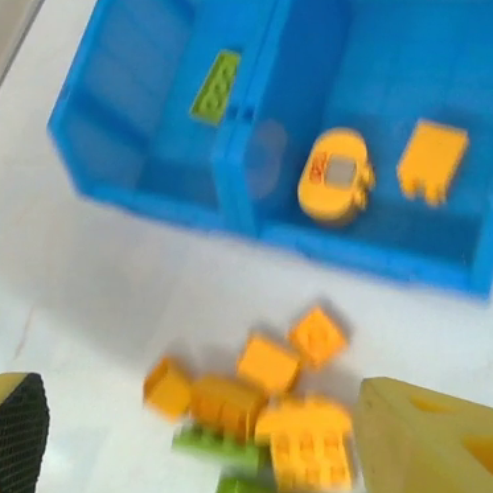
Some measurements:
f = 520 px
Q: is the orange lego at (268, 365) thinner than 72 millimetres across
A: yes
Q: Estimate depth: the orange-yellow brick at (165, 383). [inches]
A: 14.8 inches
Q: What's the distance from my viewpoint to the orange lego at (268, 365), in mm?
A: 362 millimetres
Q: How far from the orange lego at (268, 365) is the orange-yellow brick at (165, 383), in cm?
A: 7.6 centimetres
